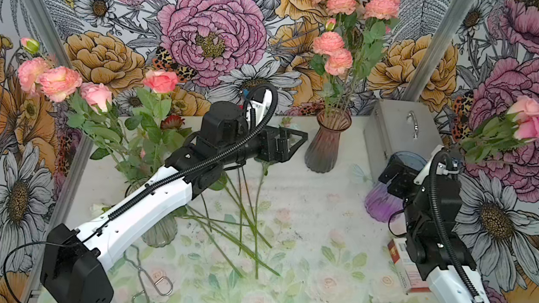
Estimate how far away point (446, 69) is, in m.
1.014
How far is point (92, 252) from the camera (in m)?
0.434
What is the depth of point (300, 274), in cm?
86.7
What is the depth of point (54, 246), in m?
0.441
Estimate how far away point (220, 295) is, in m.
0.834
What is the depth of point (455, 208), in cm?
54.7
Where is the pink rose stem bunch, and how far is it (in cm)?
(88, 104), 66.5 cm
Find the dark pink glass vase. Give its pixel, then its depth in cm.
(319, 155), 102.6 cm
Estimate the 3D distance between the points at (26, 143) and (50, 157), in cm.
13.0
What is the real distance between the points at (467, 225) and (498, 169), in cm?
19.8
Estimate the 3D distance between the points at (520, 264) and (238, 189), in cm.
72.0
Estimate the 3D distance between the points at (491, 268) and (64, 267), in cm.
100.1
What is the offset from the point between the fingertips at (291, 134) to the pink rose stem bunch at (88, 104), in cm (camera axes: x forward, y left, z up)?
-4.9, 42.4, 6.0
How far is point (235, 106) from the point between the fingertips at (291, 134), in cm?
18.7
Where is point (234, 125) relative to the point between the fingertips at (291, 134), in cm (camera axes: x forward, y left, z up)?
-14.5, 12.6, 1.1
